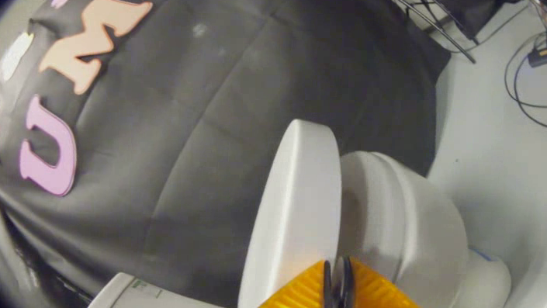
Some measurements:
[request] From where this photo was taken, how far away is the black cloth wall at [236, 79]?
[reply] 64.1 centimetres.
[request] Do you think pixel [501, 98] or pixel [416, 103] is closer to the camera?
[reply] Pixel [501, 98].
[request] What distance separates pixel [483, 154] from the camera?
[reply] 51.0 centimetres.
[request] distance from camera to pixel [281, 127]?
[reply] 66.5 centimetres.
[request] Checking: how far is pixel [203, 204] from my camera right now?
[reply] 69.6 centimetres.
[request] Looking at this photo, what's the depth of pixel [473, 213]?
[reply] 46.8 centimetres.
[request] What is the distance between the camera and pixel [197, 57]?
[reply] 63.2 centimetres.
